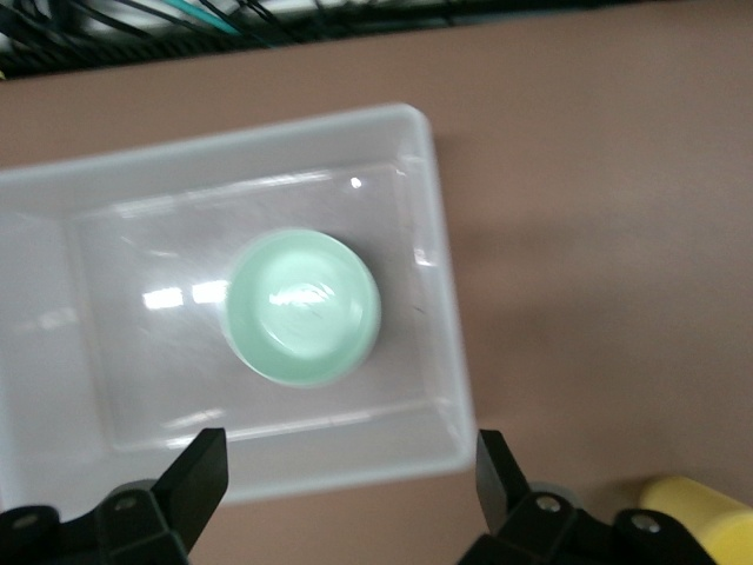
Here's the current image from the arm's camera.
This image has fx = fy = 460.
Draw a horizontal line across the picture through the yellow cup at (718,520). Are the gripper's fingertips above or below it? above
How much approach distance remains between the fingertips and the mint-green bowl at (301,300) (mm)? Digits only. 223
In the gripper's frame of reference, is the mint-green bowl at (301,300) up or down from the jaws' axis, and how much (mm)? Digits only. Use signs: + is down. -32
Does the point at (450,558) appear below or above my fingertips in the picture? below
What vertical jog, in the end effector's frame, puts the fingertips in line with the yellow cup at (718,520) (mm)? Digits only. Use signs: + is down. 118
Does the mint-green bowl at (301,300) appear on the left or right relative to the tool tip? left
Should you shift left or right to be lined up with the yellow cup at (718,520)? right
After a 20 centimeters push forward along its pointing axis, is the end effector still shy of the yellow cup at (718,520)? no
